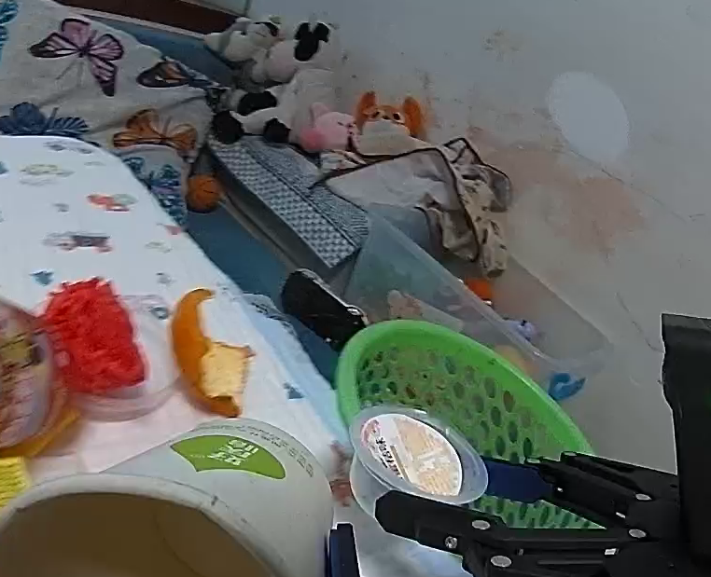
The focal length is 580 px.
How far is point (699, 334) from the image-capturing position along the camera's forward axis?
16.0 cm

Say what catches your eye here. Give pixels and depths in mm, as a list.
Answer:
- tilted paper cup (167, 564): 130 mm

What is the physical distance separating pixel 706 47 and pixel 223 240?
1056 millimetres

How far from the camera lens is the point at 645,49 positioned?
0.930 metres

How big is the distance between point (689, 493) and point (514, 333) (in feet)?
2.106

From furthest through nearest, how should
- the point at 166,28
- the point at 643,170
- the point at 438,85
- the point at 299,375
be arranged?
the point at 166,28
the point at 438,85
the point at 643,170
the point at 299,375

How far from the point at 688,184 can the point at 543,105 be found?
329 mm

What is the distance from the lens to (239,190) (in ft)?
4.337

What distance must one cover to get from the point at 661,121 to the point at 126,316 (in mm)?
1004

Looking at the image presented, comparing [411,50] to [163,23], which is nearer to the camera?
[411,50]

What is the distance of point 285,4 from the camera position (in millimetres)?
1538

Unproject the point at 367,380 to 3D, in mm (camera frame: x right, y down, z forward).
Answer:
(10, 79, 488)

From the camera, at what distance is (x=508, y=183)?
1108mm

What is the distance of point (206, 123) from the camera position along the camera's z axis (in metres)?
1.313

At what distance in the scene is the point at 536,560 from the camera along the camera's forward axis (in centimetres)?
16.8

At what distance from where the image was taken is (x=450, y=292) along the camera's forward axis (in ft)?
2.864

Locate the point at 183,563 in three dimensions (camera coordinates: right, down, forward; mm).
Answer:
(-45, 71, 133)
